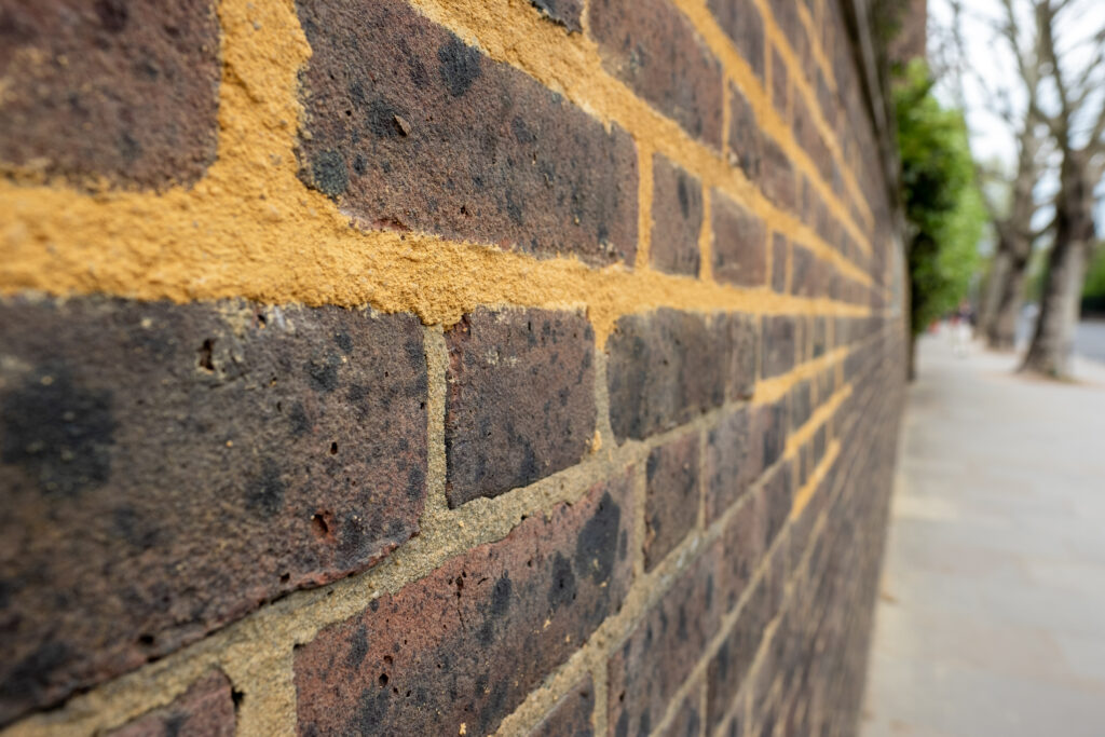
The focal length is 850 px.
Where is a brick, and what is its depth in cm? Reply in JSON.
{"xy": [516, 398], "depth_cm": 30.4}
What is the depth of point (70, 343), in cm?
27.4
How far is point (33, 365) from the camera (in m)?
0.272
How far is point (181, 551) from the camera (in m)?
0.278
